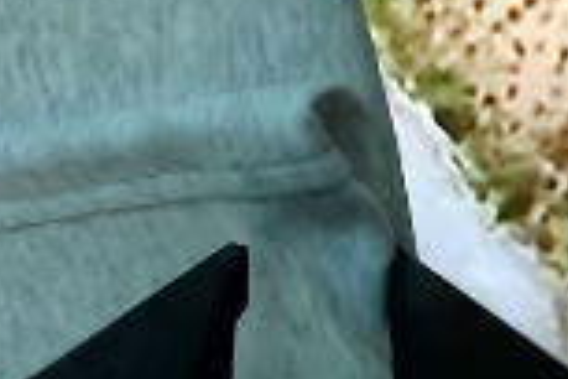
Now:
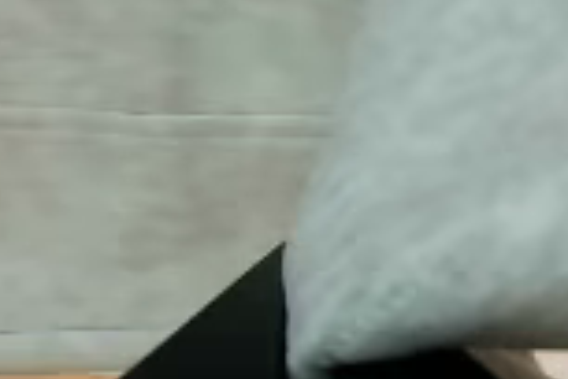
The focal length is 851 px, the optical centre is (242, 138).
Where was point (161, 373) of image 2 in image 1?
on the gripper
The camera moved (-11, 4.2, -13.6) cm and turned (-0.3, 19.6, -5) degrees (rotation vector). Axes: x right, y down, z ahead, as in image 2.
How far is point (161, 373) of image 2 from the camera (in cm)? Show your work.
Same point in image 1: it moves with the camera, so can't triangulate
Estimated depth ≈ 11.1 cm
